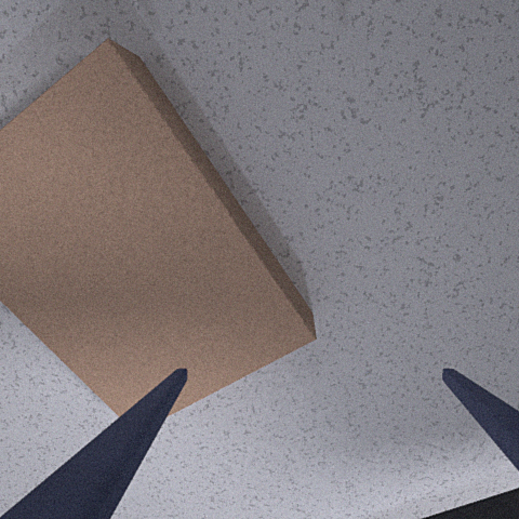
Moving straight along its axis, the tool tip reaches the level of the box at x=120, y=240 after 83 mm.
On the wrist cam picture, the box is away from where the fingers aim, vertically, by 44 mm up.
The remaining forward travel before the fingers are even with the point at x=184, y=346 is 96 mm.
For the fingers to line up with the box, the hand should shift 117 mm to the left.
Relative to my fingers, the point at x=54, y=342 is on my left.
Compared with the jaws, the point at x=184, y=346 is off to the left.
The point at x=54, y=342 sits 230 mm from the camera.
